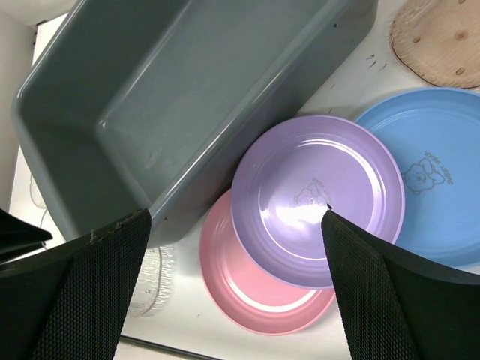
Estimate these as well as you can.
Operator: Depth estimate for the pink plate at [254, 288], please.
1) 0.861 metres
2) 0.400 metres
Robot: 2)
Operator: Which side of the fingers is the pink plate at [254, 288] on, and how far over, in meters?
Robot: Right: 0.016 metres
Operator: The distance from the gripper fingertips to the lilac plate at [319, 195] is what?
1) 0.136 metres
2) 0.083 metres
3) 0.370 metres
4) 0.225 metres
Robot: 4)
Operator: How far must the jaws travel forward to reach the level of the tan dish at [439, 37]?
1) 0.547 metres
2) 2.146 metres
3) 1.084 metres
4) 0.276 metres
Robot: 4)
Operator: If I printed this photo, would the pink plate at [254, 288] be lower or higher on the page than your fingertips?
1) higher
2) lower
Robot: 2)
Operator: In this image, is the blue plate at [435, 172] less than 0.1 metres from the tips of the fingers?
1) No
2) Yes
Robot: 1)
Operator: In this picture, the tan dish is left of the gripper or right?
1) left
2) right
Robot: 2)
